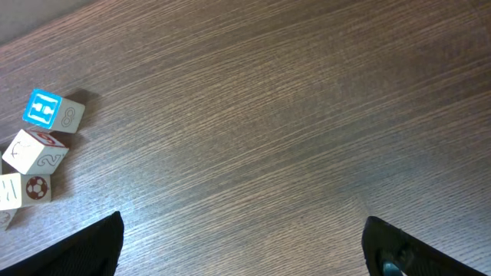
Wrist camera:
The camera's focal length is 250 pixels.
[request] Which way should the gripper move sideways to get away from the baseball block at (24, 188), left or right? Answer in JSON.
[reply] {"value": "right"}
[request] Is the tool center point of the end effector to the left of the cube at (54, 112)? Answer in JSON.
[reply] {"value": false}
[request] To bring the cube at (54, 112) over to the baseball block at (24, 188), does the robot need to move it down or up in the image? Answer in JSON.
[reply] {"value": "down"}
